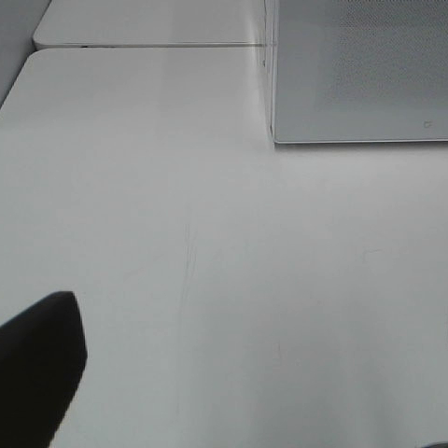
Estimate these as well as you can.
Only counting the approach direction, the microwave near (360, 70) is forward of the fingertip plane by 38cm.
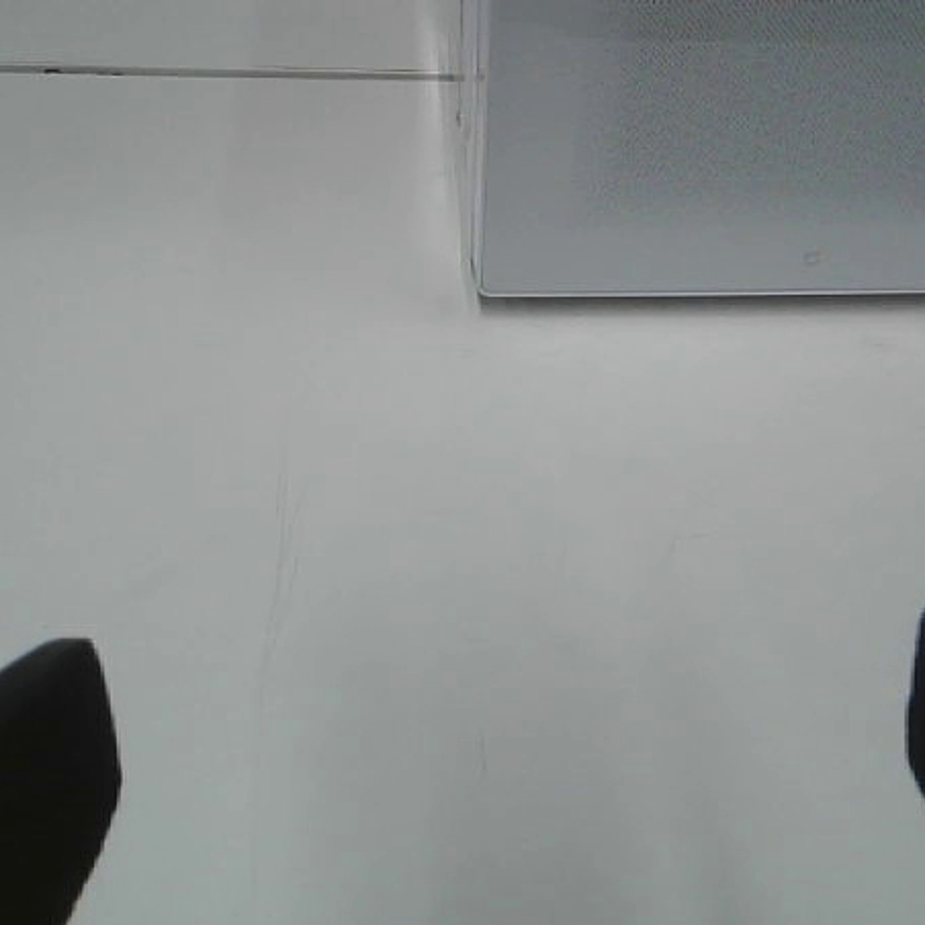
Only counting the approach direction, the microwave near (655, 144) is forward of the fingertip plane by 41cm.
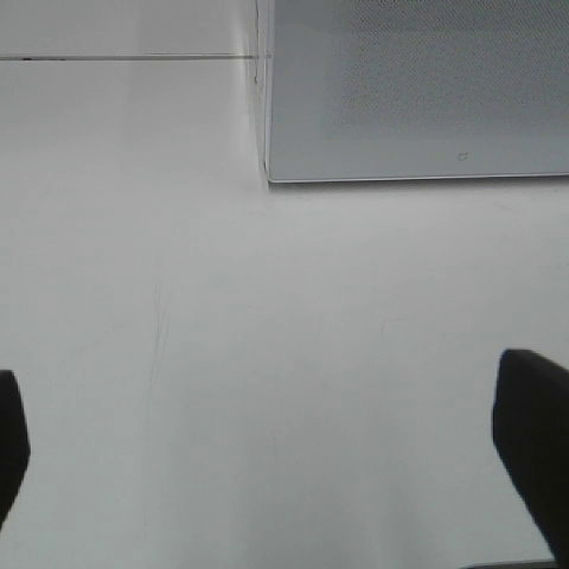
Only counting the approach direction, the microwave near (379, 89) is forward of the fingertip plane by 38cm.
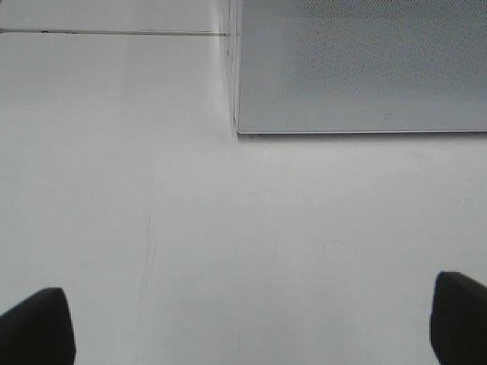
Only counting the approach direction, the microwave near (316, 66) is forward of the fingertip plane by 42cm.
